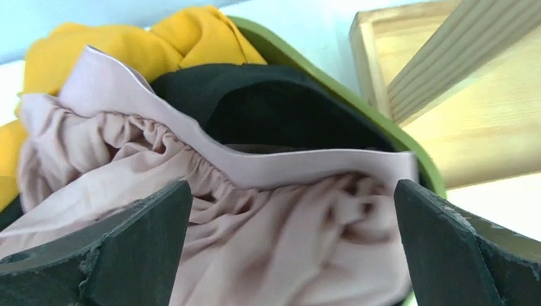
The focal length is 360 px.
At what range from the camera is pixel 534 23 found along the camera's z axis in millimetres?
167

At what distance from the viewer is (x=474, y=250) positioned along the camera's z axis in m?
0.08

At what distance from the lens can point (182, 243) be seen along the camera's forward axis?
0.454ft

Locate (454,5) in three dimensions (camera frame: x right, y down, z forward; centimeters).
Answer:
(22.7, -18.2, 41.4)

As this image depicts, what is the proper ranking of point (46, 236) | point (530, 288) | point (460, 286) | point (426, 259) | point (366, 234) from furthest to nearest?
point (46, 236) → point (366, 234) → point (426, 259) → point (460, 286) → point (530, 288)

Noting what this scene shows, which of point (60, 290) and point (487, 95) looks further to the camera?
point (487, 95)

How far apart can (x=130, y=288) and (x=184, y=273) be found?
100mm

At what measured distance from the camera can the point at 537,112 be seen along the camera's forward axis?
1.397ft

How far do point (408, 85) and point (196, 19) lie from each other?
7.85 inches

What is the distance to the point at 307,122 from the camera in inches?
8.72

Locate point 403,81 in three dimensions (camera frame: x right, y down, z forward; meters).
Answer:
(0.130, -0.070, 0.337)

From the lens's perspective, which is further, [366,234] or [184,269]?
[184,269]

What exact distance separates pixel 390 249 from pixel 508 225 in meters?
0.34

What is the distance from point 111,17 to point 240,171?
35.3 centimetres

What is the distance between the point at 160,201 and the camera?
0.12m

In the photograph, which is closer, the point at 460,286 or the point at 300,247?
the point at 460,286

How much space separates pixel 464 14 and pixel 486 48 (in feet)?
0.10

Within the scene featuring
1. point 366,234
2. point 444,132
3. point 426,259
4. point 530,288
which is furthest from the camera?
point 444,132

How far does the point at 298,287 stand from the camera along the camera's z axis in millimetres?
180

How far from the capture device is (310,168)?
180mm

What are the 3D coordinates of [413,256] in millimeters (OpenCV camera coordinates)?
(51, 36, 123)

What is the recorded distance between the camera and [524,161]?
41.8 cm

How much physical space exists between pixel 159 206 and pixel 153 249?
13 millimetres
